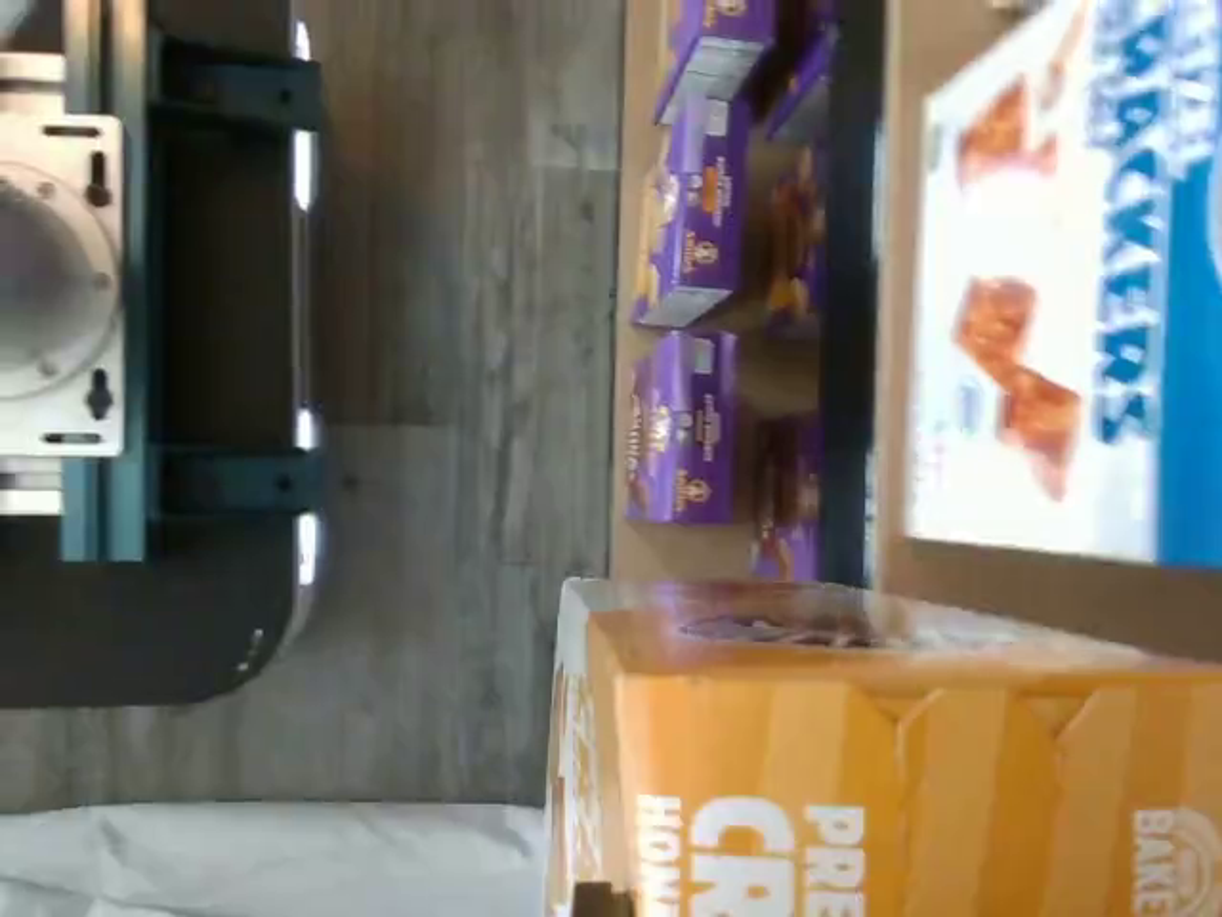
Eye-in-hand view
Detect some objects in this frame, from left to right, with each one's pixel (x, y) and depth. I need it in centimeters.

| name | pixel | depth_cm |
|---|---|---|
| white plastic sheet | [209, 860] | 100.1 |
| purple snack box | [680, 446] | 82.4 |
| purple snack box | [695, 203] | 83.0 |
| purple snack box | [715, 46] | 85.2 |
| purple snack box | [785, 547] | 92.9 |
| purple snack box | [797, 291] | 94.1 |
| purple snack box | [799, 117] | 98.6 |
| blue and white cracker box | [1066, 388] | 27.6 |

